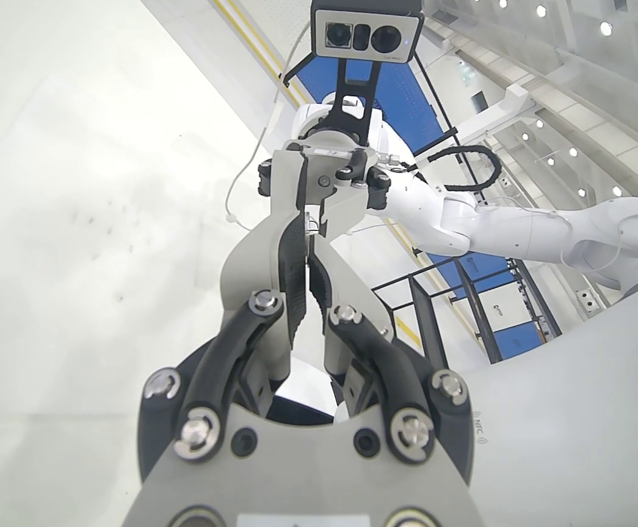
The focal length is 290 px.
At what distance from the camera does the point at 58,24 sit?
0.904 ft

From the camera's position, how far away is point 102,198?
0.271m

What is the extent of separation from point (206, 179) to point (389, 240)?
387.9 cm

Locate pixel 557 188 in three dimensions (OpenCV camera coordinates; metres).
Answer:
(4.245, -1.318, 5.039)

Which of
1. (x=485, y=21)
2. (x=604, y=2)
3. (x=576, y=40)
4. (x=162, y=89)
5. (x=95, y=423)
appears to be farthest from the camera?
(x=485, y=21)

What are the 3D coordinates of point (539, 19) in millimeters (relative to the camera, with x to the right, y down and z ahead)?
(3785, -4136, 4459)

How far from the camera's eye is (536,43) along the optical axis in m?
4.831

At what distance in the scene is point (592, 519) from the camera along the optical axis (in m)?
0.327

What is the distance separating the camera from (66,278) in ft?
0.737

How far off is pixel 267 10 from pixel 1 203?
10.383ft

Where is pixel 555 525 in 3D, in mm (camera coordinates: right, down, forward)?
(302, 335, 358)

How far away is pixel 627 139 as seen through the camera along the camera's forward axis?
3.954 m

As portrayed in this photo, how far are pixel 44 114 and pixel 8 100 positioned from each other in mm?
28

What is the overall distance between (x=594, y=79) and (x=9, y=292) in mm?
6692

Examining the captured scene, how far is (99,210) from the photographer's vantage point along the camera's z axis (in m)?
0.265

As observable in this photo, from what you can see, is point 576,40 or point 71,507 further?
point 576,40

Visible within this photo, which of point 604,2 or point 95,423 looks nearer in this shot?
point 95,423

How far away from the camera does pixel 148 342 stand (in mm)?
270

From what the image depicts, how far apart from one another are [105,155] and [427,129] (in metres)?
3.643

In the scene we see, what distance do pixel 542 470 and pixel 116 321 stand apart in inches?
19.08

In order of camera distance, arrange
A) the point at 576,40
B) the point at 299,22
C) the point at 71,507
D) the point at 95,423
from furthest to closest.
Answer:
1. the point at 576,40
2. the point at 299,22
3. the point at 95,423
4. the point at 71,507

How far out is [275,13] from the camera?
95.57 inches
